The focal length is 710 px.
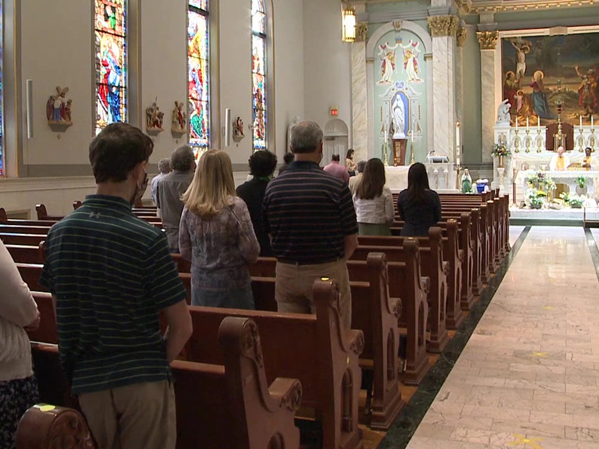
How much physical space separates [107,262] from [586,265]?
9.96 metres

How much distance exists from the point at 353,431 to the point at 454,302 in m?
3.38

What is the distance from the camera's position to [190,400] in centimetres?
260

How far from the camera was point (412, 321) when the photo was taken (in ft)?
17.3

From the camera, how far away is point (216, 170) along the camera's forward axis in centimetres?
386

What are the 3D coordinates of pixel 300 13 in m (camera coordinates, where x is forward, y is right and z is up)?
(20.84, 0.03, 6.17)

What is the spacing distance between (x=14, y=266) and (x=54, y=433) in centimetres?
95

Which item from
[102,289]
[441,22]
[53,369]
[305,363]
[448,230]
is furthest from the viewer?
[441,22]

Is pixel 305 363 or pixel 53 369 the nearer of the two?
pixel 53 369

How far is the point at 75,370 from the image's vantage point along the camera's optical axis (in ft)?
7.44

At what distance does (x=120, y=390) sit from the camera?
221cm

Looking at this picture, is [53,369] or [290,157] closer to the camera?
[53,369]

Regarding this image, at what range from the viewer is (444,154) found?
65.0 feet

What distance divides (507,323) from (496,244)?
4.09 meters

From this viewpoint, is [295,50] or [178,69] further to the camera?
[295,50]

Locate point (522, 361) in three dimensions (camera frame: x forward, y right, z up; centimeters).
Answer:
(574, 179, -110)

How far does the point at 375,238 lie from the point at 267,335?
3034 millimetres

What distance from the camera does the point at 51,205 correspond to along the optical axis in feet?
37.7

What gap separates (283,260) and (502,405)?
5.98 ft

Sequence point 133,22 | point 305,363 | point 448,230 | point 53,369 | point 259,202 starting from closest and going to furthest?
1. point 53,369
2. point 305,363
3. point 259,202
4. point 448,230
5. point 133,22

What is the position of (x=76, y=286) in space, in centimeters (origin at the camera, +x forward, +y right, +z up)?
(223, -70, -19)

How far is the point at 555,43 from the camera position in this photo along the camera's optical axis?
21351 mm

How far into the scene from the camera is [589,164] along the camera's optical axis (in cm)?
1912
